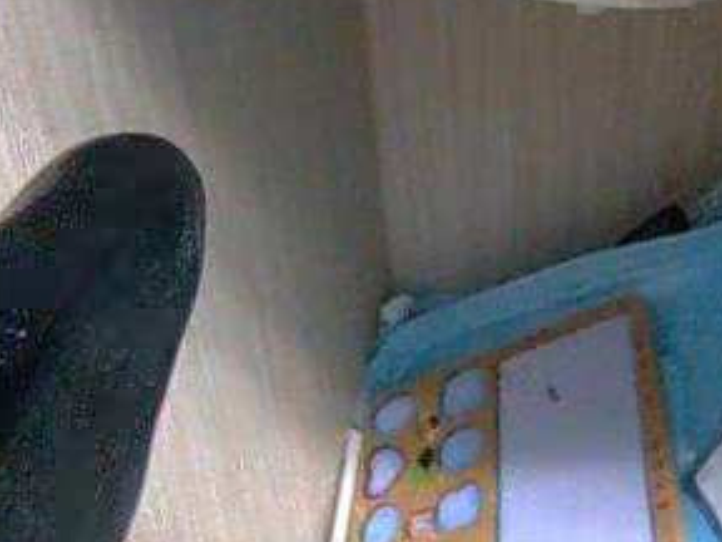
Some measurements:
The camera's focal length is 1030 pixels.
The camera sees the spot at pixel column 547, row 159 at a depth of 627mm.
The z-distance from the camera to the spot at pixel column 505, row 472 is 575mm.
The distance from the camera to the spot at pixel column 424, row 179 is 662mm.
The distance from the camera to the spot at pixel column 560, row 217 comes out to 651mm.
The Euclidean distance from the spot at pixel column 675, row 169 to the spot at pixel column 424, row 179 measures 159mm.
